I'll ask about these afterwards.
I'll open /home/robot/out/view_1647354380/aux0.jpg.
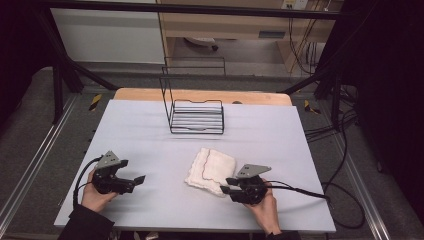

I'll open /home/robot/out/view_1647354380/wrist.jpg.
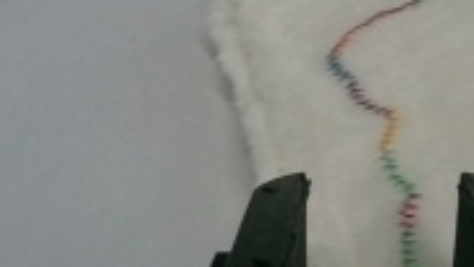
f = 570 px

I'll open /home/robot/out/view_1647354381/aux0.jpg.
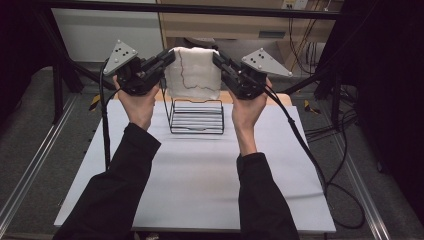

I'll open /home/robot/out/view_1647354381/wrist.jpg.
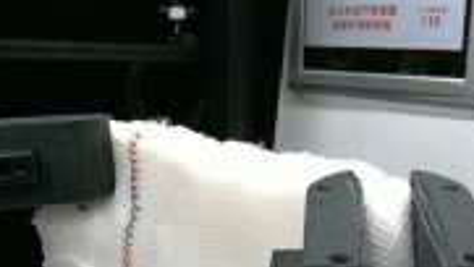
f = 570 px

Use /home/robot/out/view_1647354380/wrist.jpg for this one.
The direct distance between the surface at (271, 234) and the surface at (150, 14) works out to 15 cm.
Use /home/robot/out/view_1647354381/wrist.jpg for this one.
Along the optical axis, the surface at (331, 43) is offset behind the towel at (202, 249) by 147 cm.
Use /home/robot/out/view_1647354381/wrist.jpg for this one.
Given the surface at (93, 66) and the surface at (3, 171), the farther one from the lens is the surface at (93, 66).
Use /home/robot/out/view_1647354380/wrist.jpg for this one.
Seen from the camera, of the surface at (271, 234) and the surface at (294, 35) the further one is the surface at (294, 35).
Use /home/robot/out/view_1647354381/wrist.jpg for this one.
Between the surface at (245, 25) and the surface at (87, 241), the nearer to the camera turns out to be the surface at (87, 241).
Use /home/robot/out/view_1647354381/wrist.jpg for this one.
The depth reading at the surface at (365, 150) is 159 cm.
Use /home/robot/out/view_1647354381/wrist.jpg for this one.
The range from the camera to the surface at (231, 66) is 150 cm.
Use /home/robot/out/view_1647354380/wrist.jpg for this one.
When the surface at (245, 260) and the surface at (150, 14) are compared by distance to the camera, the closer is the surface at (245, 260).
